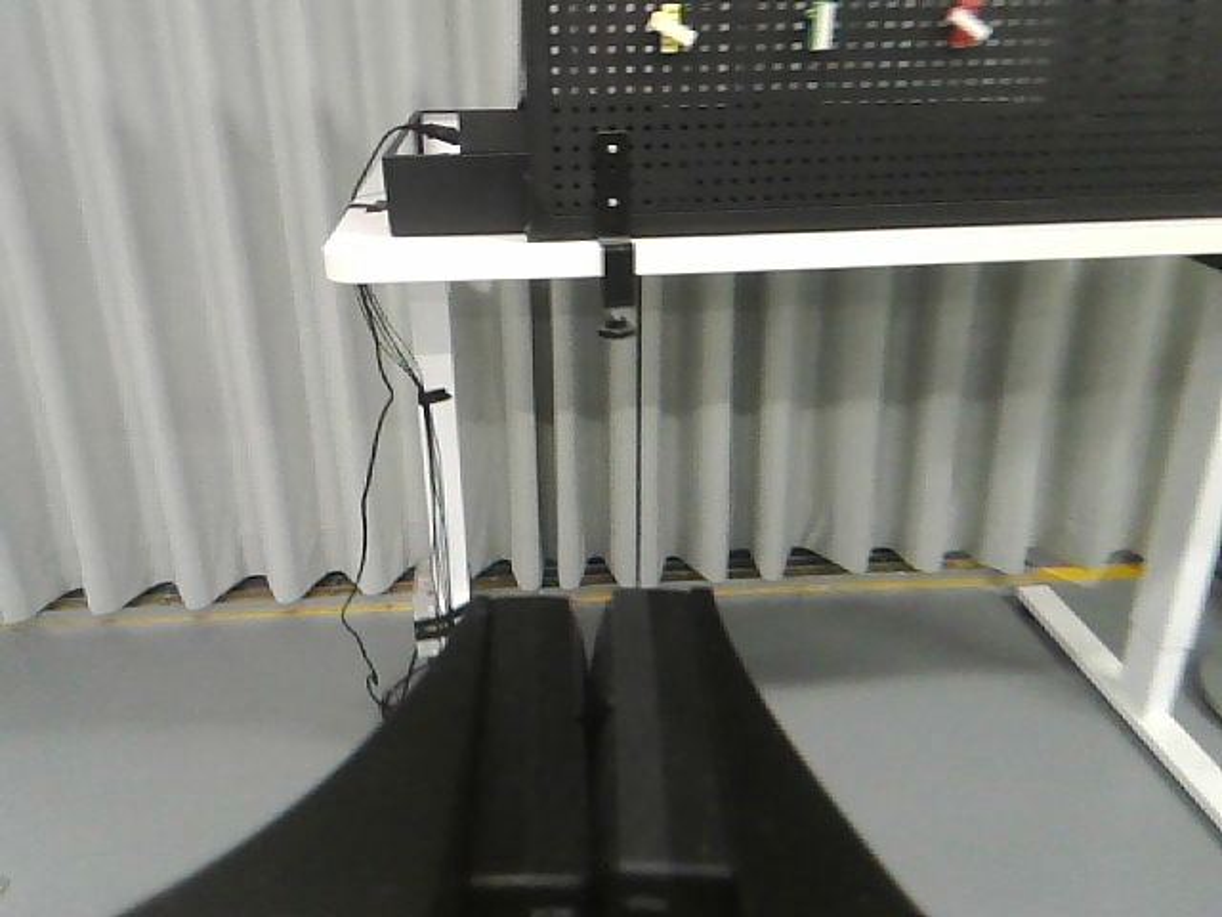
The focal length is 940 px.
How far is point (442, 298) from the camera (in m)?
1.09
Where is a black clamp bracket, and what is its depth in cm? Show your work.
Position in the image: (613, 163)
Endpoints: (611, 132), (621, 338)
Size in the image = sqrt((621 - 611)^2 + (338 - 132)^2) = 206 px
Actual size: about 18.0 cm
Distance from the camera = focal length * actual size / size in the image = 940 * 18.0 / 206 = 82.1 cm
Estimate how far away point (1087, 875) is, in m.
1.22
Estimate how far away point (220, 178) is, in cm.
147.1
